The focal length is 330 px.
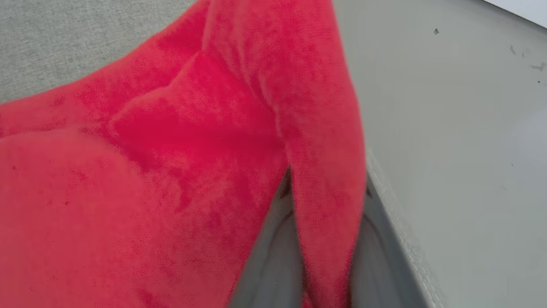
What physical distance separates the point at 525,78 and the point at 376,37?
0.295 metres

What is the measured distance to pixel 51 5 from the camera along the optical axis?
0.192 metres

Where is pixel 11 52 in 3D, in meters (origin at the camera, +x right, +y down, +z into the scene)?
(-0.136, -0.053, 0.182)

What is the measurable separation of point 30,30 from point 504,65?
67.2 centimetres

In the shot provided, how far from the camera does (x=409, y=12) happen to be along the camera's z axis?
1.856 ft

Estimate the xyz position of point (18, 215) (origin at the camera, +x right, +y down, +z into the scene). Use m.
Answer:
(-0.100, 0.024, 0.143)

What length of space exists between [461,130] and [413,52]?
162 millimetres

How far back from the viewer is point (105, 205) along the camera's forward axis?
14.5cm

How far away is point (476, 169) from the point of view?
0.490 meters

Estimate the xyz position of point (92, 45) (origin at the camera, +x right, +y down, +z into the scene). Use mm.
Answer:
(-99, -60, 188)

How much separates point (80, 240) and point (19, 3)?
0.142m

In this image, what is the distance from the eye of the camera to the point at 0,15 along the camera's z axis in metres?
0.187

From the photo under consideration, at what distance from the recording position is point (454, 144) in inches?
19.73

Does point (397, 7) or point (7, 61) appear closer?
point (7, 61)

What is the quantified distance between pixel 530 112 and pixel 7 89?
689mm

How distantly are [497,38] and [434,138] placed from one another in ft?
0.857

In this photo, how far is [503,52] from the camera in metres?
0.548

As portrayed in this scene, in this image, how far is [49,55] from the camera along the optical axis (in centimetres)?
18.4

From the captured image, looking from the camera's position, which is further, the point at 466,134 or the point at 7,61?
the point at 466,134

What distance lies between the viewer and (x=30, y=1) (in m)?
0.191

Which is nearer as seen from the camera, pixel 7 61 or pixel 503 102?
pixel 7 61
